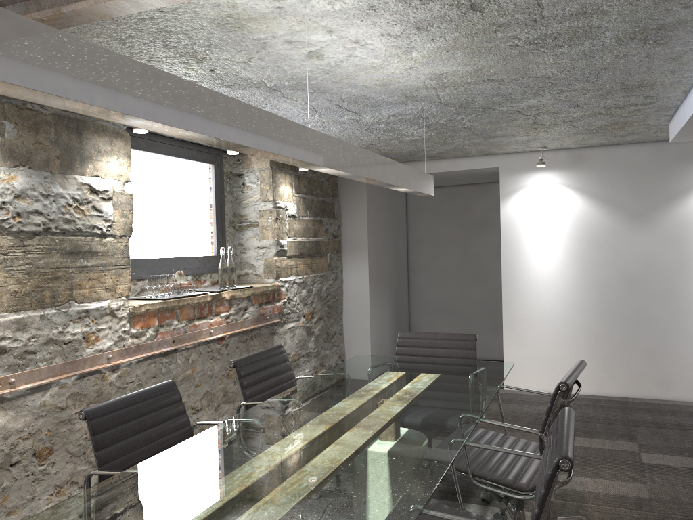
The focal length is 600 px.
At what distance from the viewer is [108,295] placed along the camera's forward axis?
10.3 feet

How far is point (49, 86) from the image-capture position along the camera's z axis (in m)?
0.99

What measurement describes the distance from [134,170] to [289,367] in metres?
1.71

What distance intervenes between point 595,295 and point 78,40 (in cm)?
494

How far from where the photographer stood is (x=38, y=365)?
274 centimetres

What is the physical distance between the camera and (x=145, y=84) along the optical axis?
1.20 m

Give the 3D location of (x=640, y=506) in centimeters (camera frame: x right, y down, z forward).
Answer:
(149, 125, 304)

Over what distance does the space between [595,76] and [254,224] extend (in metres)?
2.84

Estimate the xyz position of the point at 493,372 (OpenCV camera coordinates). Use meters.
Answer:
(0.74, 0.56, 3.01)

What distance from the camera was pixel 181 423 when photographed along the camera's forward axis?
2.38m

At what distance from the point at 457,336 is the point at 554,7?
1925mm

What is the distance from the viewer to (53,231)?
2.82 meters

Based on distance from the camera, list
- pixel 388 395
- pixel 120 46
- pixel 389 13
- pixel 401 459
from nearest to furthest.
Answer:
pixel 401 459 → pixel 389 13 → pixel 120 46 → pixel 388 395

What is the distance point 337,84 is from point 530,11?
110cm

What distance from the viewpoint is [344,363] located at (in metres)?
3.31

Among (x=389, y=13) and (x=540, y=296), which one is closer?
(x=389, y=13)

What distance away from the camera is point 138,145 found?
3.89 meters

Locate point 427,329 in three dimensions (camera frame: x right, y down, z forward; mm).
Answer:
(965, 827, 7158)

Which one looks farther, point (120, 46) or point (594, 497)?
point (594, 497)

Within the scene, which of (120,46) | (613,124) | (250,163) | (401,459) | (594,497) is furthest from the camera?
(250,163)

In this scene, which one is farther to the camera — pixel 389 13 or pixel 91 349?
pixel 91 349

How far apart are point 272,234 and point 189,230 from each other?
2.29ft

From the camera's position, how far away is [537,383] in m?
5.39
